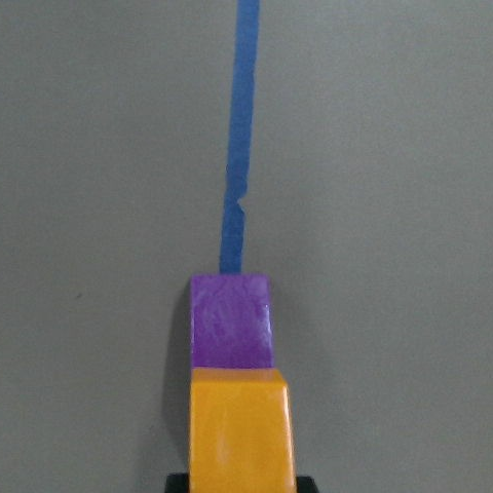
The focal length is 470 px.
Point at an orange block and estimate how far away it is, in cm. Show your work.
Location: (239, 441)
Endpoints: (190, 430), (291, 430)
Size in pixels = 291 - 190 = 101 px
True size: about 3.1 cm
Distance = focal length * true size / size in pixels = 470 * 3.1 / 101 = 14.4 cm
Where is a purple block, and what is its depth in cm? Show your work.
Location: (231, 320)
Endpoints: (191, 321), (269, 321)
Size in pixels = 269 - 191 = 78 px
True size: about 3.1 cm
Distance = focal length * true size / size in pixels = 470 * 3.1 / 78 = 18.7 cm
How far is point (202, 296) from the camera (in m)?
0.193
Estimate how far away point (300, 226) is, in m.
0.208
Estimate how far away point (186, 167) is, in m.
0.209
